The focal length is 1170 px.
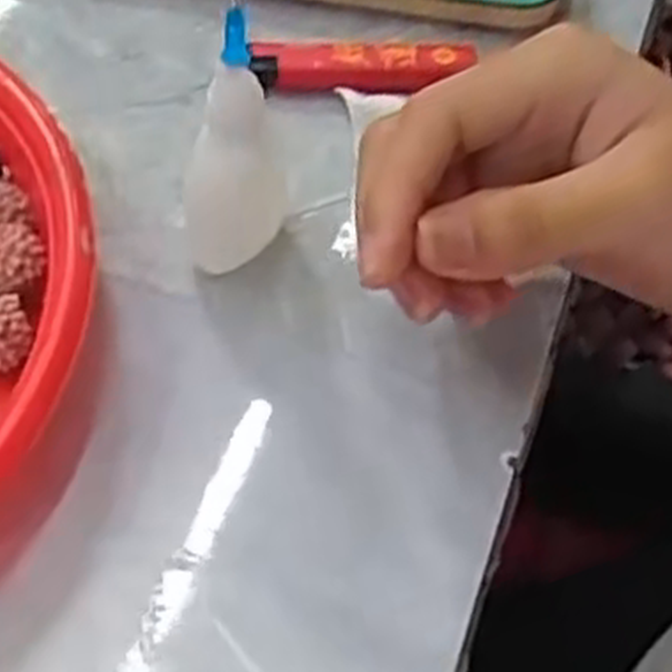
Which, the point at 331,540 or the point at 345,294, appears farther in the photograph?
the point at 345,294

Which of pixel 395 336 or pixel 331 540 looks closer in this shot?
pixel 331 540

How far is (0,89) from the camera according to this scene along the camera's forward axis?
342 millimetres

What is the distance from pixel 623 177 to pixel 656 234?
0.02m

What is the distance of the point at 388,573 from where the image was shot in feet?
0.98

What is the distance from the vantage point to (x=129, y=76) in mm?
400

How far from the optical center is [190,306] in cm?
33.9

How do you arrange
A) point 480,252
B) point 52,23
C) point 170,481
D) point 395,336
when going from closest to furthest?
point 480,252, point 170,481, point 395,336, point 52,23

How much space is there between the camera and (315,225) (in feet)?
1.19

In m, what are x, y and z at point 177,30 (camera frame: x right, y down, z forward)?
(-0.057, -0.109, 0.413)

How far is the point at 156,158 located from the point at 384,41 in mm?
92

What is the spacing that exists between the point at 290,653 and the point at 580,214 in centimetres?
12.5

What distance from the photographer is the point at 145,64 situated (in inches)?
15.92

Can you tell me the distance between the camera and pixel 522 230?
0.913 feet

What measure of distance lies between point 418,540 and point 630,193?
100 millimetres

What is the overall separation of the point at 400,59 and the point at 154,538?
0.19 meters

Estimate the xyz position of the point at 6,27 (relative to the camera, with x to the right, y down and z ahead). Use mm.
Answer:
(-116, -109, 402)

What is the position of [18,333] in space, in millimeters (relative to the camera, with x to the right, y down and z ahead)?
(-85, -1, 308)

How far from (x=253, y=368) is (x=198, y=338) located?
1.8 centimetres

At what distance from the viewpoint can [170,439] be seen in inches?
12.31

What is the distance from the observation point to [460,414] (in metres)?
0.32

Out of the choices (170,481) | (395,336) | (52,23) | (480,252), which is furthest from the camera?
(52,23)
